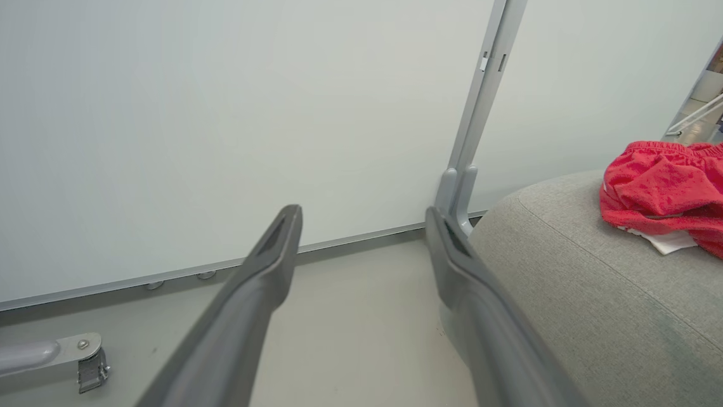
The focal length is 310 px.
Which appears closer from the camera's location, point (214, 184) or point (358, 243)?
point (214, 184)

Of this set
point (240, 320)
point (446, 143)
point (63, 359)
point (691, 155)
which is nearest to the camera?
point (240, 320)

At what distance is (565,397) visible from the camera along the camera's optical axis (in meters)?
0.06

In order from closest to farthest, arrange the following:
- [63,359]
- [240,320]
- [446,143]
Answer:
[240,320] → [63,359] → [446,143]

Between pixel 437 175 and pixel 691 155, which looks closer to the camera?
pixel 691 155

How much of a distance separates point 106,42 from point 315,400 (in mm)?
626

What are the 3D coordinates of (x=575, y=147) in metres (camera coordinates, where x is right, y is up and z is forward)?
(0.666, 0.175, 0.958)

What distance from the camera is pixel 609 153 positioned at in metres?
1.05

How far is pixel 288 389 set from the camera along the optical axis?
0.52m

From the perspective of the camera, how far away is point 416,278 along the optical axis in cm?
79.1

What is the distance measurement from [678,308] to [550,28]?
0.62 metres

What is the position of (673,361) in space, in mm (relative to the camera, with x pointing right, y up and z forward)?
(331, -166, 299)

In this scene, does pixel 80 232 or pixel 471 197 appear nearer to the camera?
pixel 80 232

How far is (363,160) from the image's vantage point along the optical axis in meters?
0.67

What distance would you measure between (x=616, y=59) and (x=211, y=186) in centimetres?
105.2

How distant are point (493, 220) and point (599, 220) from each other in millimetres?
145

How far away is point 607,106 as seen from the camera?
0.91 m

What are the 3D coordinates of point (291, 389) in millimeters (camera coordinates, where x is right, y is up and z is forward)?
(-125, -333, 522)

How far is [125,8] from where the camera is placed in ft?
1.26

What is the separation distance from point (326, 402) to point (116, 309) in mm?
487

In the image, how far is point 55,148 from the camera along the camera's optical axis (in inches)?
16.65

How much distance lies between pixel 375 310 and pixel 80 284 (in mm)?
591

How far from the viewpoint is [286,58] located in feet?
1.64
